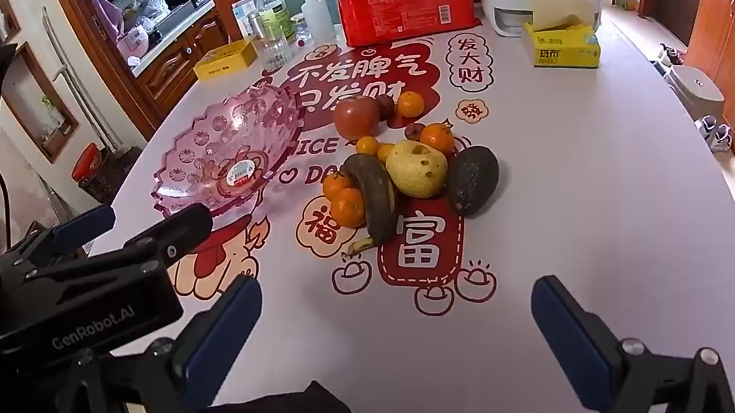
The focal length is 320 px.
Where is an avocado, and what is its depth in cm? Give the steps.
Position in the image: (472, 174)
Edge pixels: (469, 215), (476, 146)
Apparent size = √((476 − 469)² + (215 − 146)²) = 69 px
Real size ≈ 7.8 cm
Depth = focal length × real size / apparent size = 320 × 7.8 / 69 = 36.2 cm
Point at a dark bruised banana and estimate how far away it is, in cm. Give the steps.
Position in the image: (364, 169)
Edge pixels: (366, 154), (373, 246)
Apparent size = √((373 − 366)² + (246 − 154)²) = 92 px
Real size ≈ 10.7 cm
Depth = focal length × real size / apparent size = 320 × 10.7 / 92 = 37.2 cm
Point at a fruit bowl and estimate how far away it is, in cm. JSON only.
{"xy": [230, 152], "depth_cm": 50.5}
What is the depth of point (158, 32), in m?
1.232
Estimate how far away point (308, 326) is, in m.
0.307
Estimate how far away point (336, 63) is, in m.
0.636
